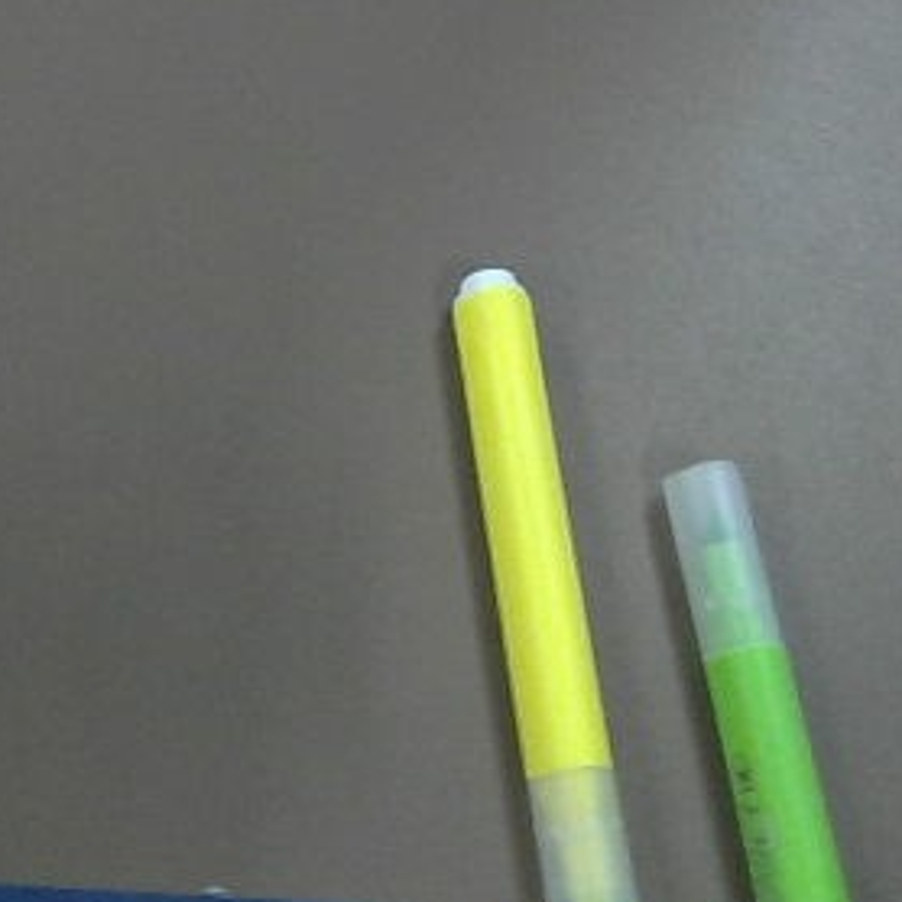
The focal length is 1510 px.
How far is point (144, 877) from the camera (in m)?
0.283
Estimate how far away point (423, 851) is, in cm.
28.9
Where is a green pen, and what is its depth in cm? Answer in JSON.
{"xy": [783, 822], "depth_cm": 27.5}
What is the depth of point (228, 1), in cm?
36.8
